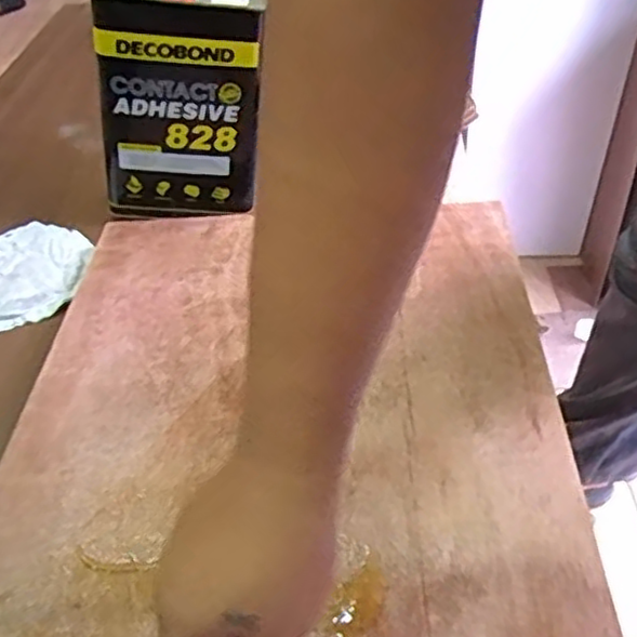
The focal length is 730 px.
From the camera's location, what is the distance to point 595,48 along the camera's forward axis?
99.6 cm

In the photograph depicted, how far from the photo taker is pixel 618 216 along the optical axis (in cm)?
108.4

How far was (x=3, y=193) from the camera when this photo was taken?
0.90 metres

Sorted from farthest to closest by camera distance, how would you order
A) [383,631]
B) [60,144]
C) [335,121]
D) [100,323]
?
[60,144]
[100,323]
[383,631]
[335,121]

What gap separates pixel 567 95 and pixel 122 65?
62.5cm

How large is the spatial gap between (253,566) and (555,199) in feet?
3.11

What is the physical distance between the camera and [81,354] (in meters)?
0.64

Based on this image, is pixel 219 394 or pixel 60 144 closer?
pixel 219 394

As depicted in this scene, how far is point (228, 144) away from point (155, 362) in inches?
11.03

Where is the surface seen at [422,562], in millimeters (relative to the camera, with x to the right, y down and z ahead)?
(66, 155, 459)

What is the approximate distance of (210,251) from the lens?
2.383 ft

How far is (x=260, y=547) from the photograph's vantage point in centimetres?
30.8

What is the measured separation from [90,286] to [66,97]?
50.3 centimetres

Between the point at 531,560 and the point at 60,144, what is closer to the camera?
the point at 531,560

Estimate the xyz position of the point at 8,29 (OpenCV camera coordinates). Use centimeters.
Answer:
(-57.0, -53.0, 134.1)

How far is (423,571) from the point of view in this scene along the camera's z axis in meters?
0.46

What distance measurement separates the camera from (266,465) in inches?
12.11

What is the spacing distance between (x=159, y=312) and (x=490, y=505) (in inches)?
13.42

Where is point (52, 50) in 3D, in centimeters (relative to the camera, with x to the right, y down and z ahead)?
(-43.8, -44.1, 120.2)

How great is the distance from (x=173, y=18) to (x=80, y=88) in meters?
0.46

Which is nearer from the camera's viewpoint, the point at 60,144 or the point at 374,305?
the point at 374,305

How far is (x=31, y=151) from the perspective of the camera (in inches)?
38.52

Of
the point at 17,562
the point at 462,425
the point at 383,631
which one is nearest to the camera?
the point at 383,631
